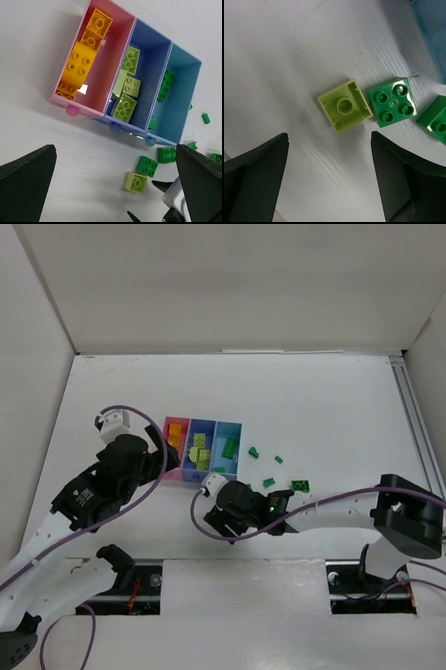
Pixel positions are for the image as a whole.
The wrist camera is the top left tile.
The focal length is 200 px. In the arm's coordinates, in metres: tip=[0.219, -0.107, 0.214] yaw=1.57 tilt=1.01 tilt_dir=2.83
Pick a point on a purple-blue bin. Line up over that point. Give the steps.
Purple-blue bin: pixel (152, 57)
Spot straight below the gripper: (64, 142)
Error right in the picture ≈ 0.154 m
Error up in the picture ≈ 0.156 m
Picture right, in the arm's axes = (cos(yaw), sin(yaw)) = (cos(1.57), sin(1.57)) = (0.001, 1.000)
Picture up, in the arm's axes = (-sin(yaw), cos(yaw)) = (-1.000, 0.001)
Move = error right × picture right + error up × picture up = 0.154 × (0.001, 1.000) + 0.156 × (-1.000, 0.001) = (-0.156, 0.154) m
New position = tip + move = (0.219, -0.107) + (-0.156, 0.154) = (0.063, 0.047) m
Distance to move = √((-0.156)² + 0.154²) = 0.219 m
Lined up to begin with (within 0.02 m)? 0.219 ≥ 0.02, so no
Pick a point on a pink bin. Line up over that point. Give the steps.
Pink bin: pixel (115, 34)
Spot straight below the gripper: (64, 142)
Error right in the picture ≈ 0.083 m
Error up in the picture ≈ 0.189 m
Picture right, in the arm's axes = (cos(yaw), sin(yaw)) = (cos(1.57), sin(1.57)) = (0.001, 1.000)
Picture up, in the arm's axes = (-sin(yaw), cos(yaw)) = (-1.000, 0.001)
Move = error right × picture right + error up × picture up = 0.083 × (0.001, 1.000) + 0.189 × (-1.000, 0.001) = (-0.189, 0.083) m
New position = tip + move = (0.219, -0.107) + (-0.189, 0.083) = (0.030, -0.024) m
Distance to move = √((-0.189)² + 0.083²) = 0.206 m
Lined up to begin with (within 0.02 m)? 0.206 ≥ 0.02, so no
